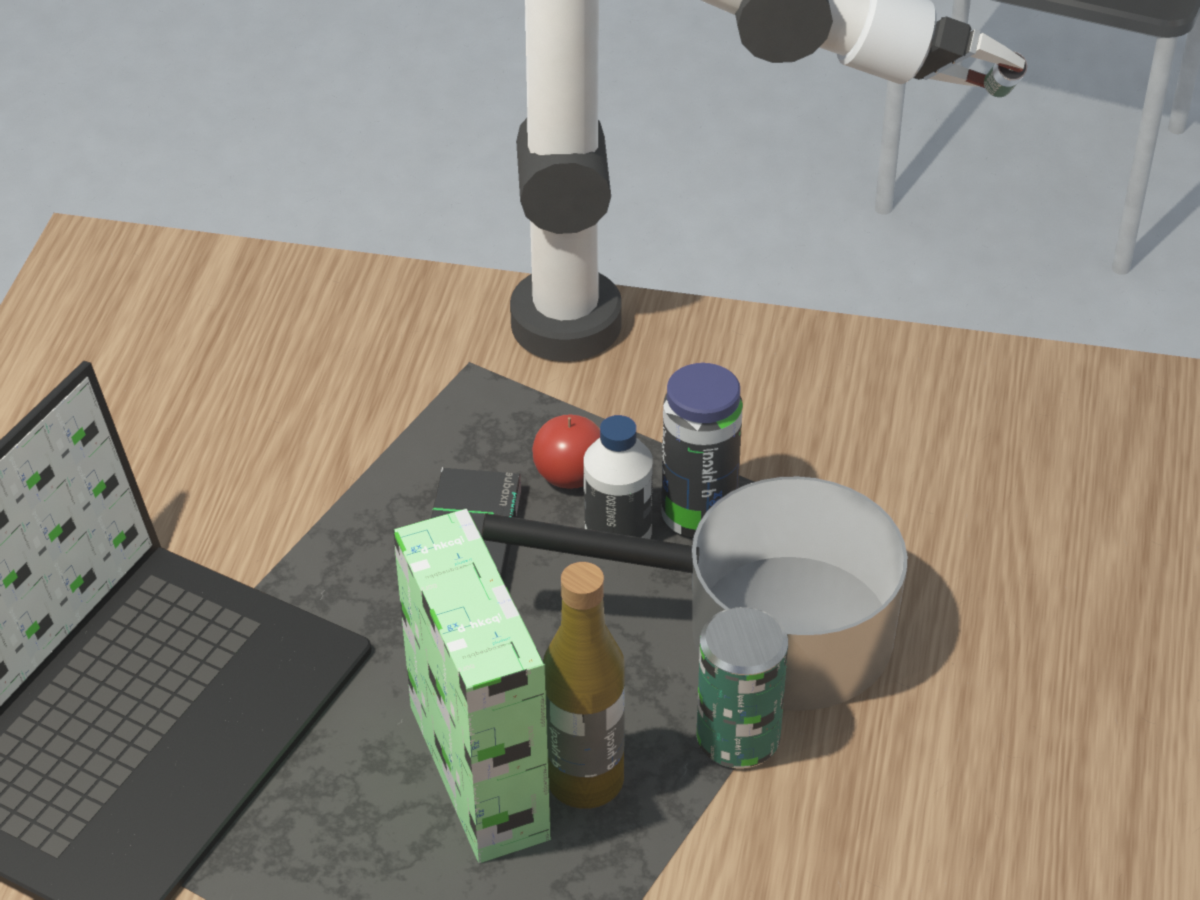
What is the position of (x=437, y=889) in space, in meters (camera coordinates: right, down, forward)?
(-0.121, 0.327, 1.721)

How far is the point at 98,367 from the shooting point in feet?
6.983

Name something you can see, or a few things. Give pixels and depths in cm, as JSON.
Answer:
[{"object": "bottle", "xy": [584, 696], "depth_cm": 167.6}, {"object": "pot", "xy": [777, 570], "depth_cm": 193.9}]

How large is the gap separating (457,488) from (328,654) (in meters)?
0.201

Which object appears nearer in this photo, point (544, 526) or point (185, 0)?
point (544, 526)

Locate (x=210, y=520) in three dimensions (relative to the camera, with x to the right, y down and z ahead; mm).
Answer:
(-335, 61, 1990)

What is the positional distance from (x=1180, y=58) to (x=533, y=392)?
2.192m

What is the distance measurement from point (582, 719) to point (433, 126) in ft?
7.366

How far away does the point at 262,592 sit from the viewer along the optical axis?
191.4cm

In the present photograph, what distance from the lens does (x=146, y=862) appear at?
172.4 cm

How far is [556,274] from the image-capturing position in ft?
6.828

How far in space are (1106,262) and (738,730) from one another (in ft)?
6.484

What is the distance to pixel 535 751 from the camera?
1.669 m

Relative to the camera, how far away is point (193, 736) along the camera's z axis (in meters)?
1.808

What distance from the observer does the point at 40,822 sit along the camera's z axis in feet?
5.740

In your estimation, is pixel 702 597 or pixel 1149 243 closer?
pixel 702 597

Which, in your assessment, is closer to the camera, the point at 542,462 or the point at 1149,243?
the point at 542,462

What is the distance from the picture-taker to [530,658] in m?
1.608
